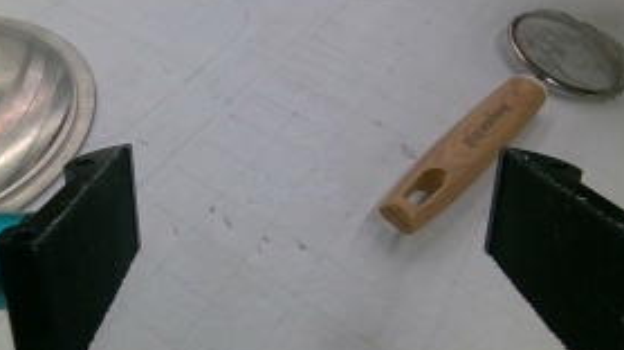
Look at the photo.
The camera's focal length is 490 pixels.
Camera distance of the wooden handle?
about 20.3 cm
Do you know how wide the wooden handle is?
about 2.2 cm
